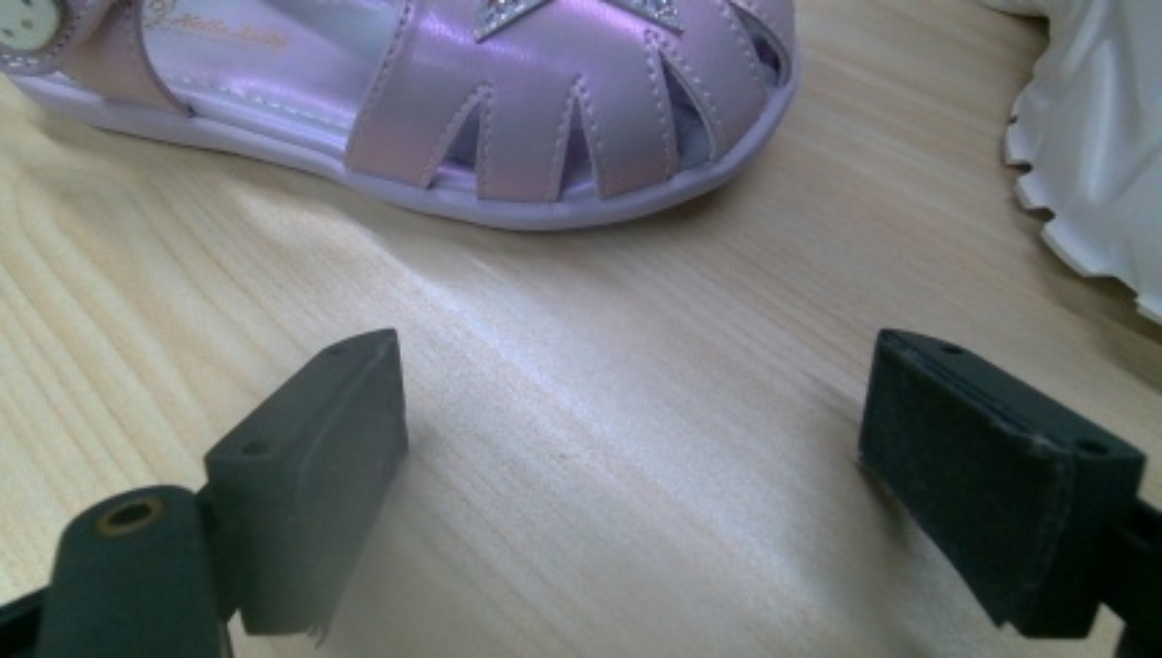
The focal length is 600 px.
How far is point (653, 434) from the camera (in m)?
0.10
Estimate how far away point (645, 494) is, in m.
0.10
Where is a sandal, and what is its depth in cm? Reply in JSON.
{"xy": [502, 113], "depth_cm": 10.4}
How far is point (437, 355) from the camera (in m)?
0.11
